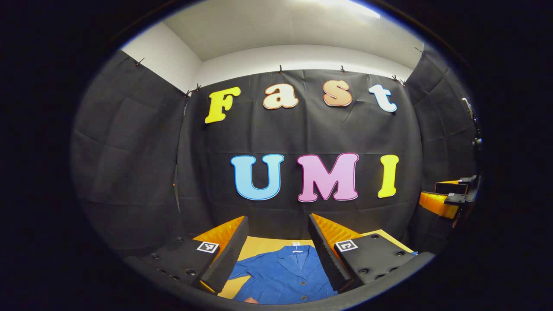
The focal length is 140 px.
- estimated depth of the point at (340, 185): 72.0 centimeters.
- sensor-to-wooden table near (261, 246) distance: 67.5 centimeters.
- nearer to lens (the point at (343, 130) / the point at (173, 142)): The point at (343, 130).
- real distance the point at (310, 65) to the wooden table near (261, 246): 156.3 centimeters.
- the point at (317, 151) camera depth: 77.1 centimeters.
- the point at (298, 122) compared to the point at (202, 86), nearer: The point at (298, 122).
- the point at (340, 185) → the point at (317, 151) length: 26.1 centimeters.
